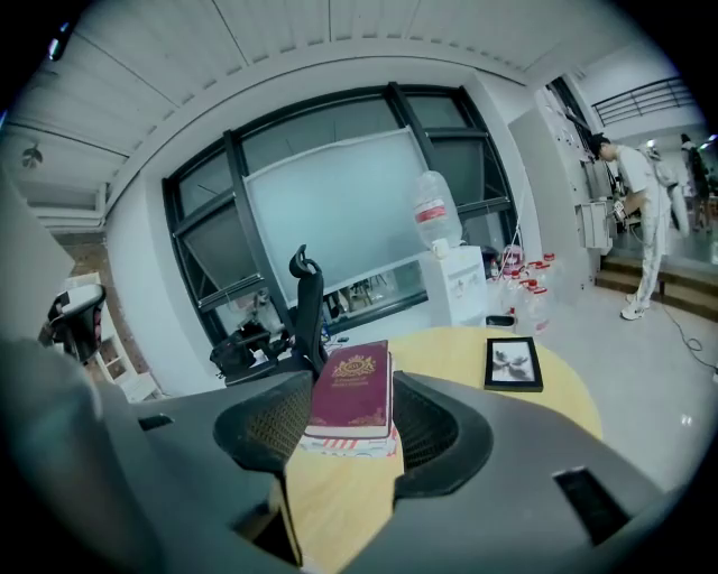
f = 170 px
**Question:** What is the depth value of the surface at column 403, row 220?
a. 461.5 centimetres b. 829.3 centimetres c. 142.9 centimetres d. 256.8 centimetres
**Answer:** c

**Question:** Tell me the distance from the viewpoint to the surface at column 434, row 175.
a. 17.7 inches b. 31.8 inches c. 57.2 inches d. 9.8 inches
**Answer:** b

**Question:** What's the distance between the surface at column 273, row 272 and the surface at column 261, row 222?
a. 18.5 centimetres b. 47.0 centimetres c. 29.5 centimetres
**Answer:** b

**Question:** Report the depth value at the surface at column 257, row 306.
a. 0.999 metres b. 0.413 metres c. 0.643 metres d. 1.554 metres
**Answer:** d

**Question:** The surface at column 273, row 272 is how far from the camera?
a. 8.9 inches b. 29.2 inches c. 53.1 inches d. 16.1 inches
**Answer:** c

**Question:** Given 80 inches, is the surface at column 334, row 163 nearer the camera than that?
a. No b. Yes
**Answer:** b

